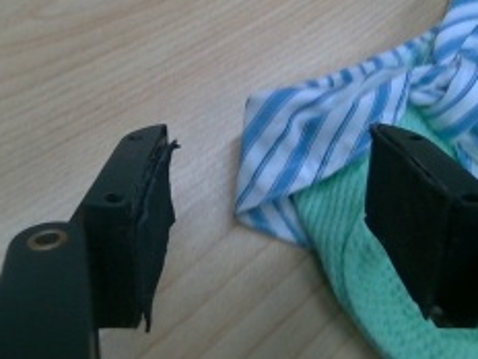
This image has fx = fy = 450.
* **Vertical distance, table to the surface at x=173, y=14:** 0.0 cm
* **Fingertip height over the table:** 3.3 cm
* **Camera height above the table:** 14.1 cm
